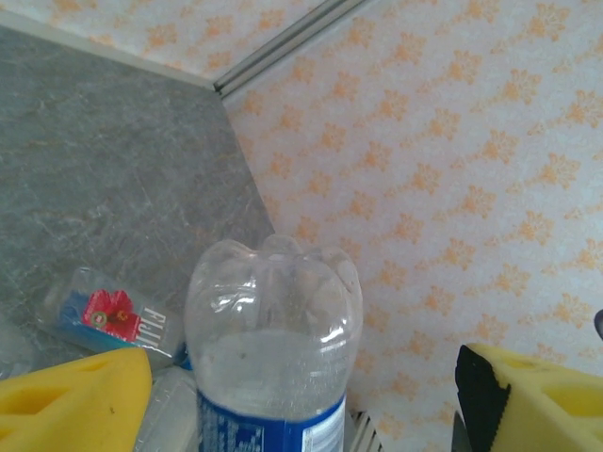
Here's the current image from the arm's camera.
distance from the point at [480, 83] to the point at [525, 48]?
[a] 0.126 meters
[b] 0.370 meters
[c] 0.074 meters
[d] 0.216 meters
c
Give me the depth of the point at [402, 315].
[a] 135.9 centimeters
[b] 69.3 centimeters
b
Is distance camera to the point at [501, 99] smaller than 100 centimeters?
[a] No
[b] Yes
b
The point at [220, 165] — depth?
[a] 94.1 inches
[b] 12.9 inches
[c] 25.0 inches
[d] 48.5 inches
c
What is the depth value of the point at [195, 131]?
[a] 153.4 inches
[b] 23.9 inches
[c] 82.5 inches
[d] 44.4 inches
b
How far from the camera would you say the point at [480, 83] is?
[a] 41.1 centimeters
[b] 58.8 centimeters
b
